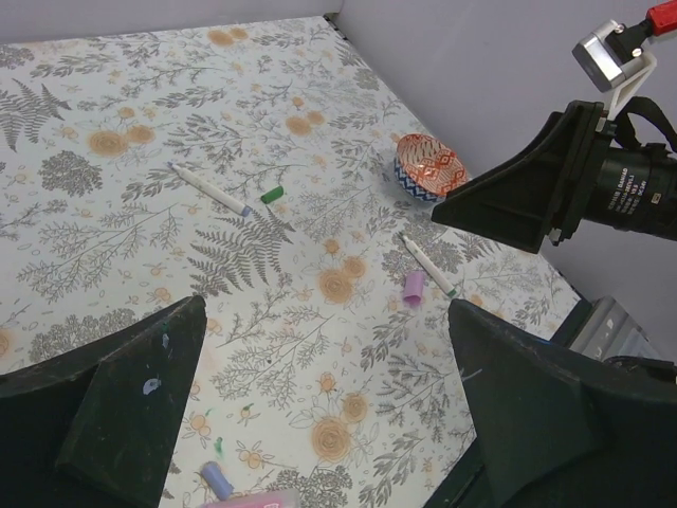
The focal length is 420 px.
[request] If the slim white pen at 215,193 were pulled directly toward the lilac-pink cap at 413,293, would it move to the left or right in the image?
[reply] Right
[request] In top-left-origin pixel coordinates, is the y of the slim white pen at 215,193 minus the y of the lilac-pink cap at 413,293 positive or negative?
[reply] Negative
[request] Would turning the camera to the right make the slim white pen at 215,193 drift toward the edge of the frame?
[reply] Yes
